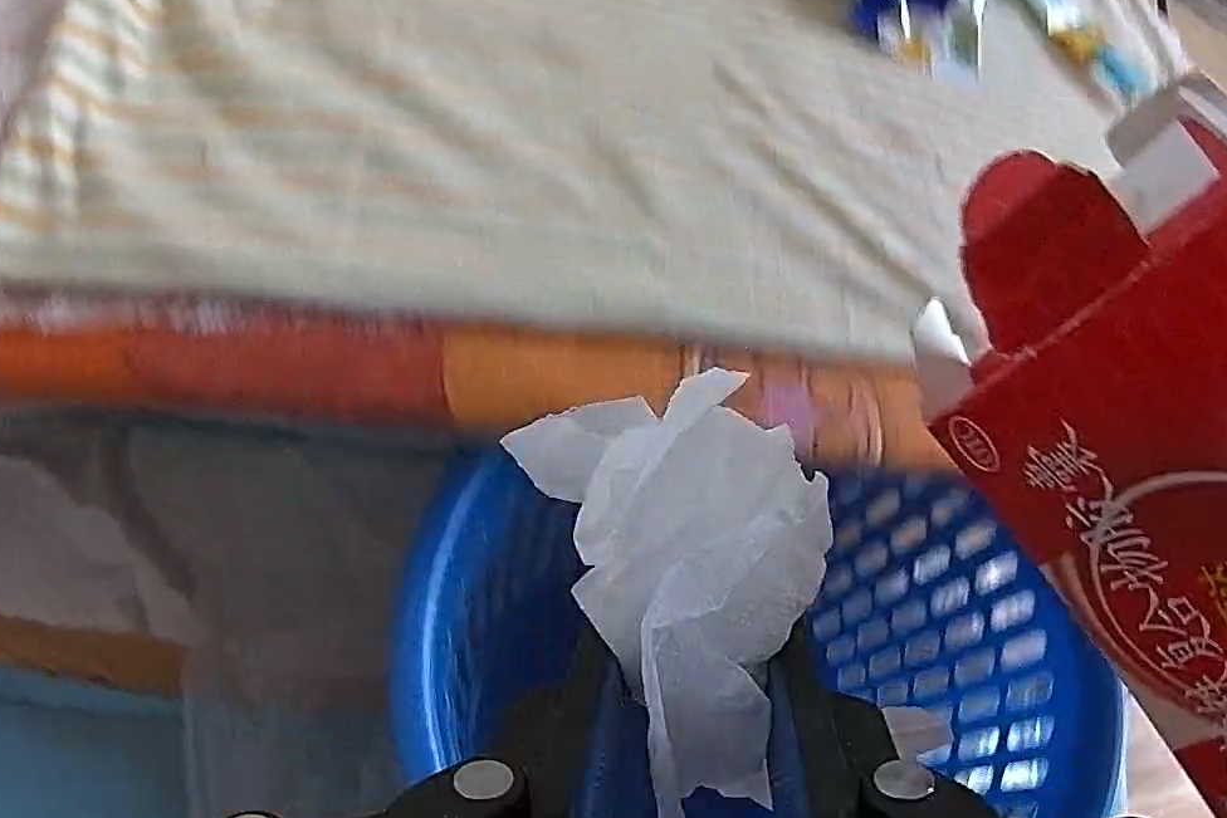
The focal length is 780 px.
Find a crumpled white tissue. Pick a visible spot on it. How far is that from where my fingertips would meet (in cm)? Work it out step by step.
Where the fingertips would meet: pixel (687, 639), depth: about 13.1 cm
Crumpled white tissue: pixel (687, 562), depth: about 9.7 cm
Ahead = object depth - fingertip depth = 9.7 - 13.1 = -3.4 cm
Right of the fingertips: about 0.0 cm
Down from the fingertips: about -1.9 cm
Straight-line distance = sqrt(ahead^2 + right^2 + down^2) = sqrt((-3.4)^2 + 0.0^2 + (-1.9)^2) = 3.9 cm
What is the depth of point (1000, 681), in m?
0.301
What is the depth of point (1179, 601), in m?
0.119
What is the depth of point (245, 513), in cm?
41.2
